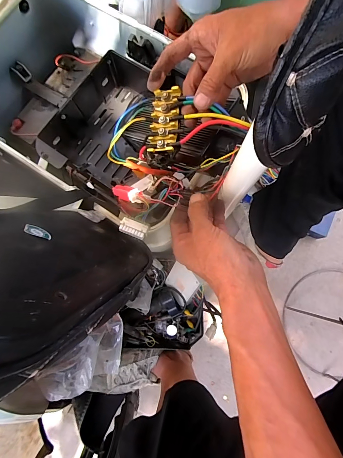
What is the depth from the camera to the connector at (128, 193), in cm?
32.8
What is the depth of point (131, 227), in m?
0.34
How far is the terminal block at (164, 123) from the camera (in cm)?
34.8
